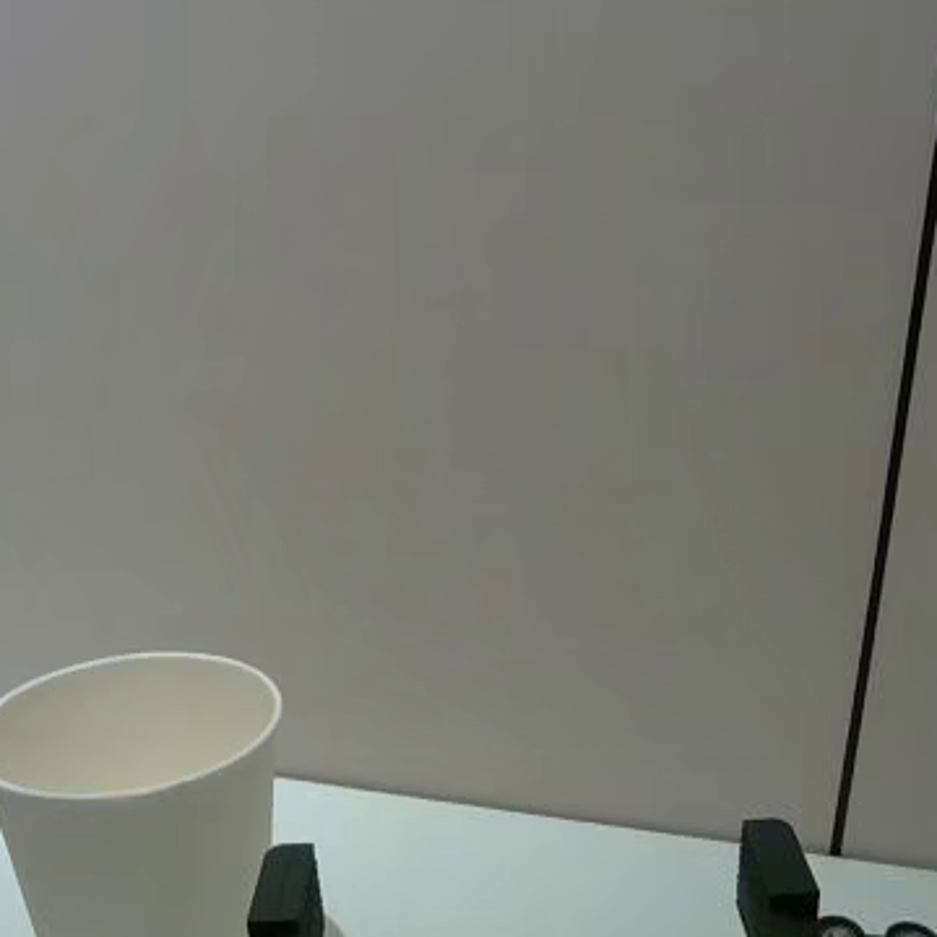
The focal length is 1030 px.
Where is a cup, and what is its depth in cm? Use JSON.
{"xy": [141, 865], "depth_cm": 28.6}
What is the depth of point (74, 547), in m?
0.473
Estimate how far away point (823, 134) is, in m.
0.338
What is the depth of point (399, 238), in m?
0.386
